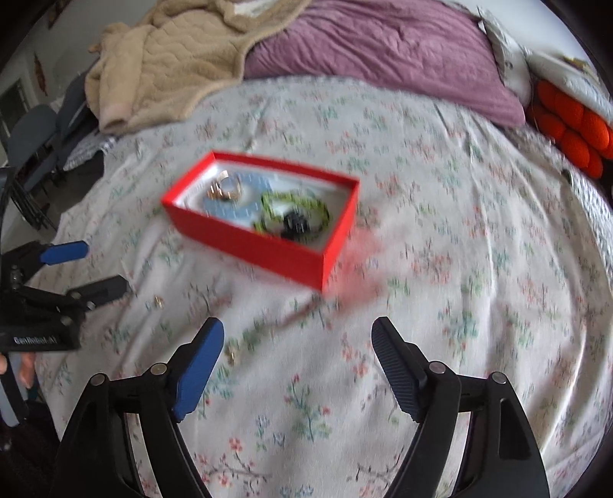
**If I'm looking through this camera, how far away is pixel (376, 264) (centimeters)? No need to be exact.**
Approximately 21 cm.

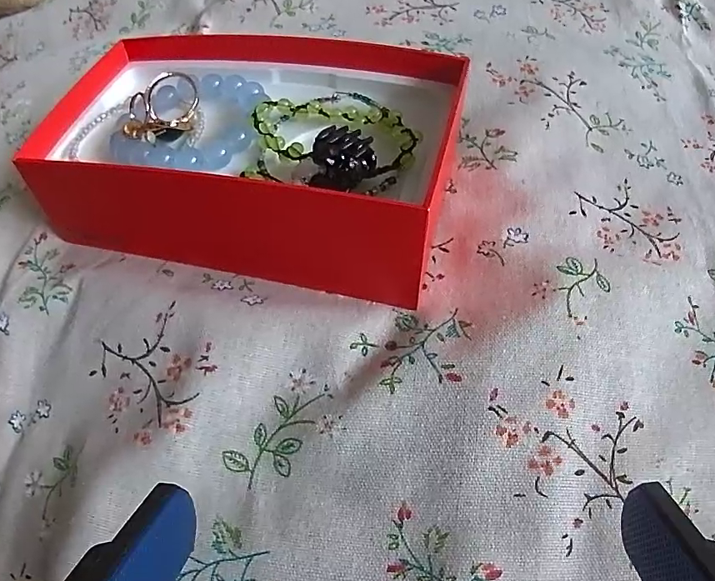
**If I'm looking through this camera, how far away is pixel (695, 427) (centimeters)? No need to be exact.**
Approximately 16 cm.

